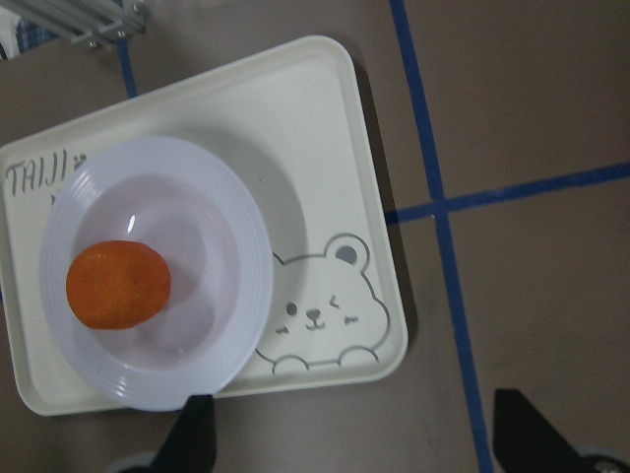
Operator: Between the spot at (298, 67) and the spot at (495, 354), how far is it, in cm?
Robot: Roughly 25.8 centimeters in a straight line.
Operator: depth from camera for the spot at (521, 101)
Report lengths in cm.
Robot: It's roughly 31.1 centimeters from the lens.
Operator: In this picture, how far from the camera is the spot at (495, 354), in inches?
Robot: About 12.5 inches from the camera.
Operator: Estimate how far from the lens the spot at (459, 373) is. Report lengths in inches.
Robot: Estimated at 12.8 inches.
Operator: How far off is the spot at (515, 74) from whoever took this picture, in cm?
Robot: That's 31.2 centimeters.
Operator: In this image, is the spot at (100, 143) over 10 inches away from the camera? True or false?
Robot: true
